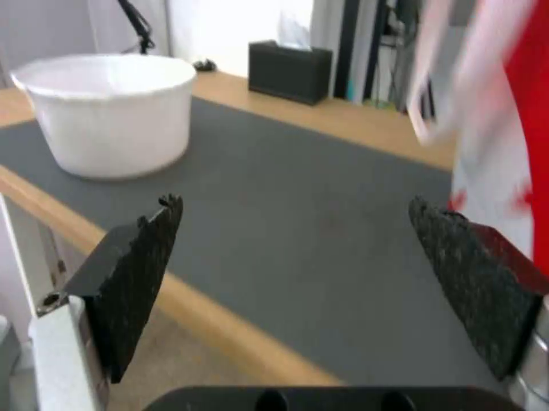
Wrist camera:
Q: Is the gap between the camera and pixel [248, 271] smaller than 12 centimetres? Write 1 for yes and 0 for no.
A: 0
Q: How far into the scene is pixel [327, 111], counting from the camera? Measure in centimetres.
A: 68.4 centimetres
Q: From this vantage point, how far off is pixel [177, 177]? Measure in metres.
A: 0.404 metres
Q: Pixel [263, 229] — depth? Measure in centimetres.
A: 33.1 centimetres
